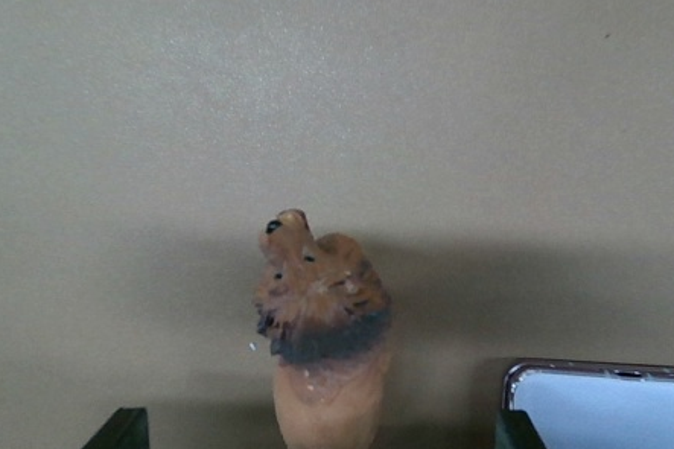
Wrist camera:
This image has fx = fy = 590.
Input: Does the phone need to be pushed right or left to be horizontally centred in the photo?
Output: Left.
Input: For the lion statue to end up at the phone, does it shift right or left?
Output: Right.
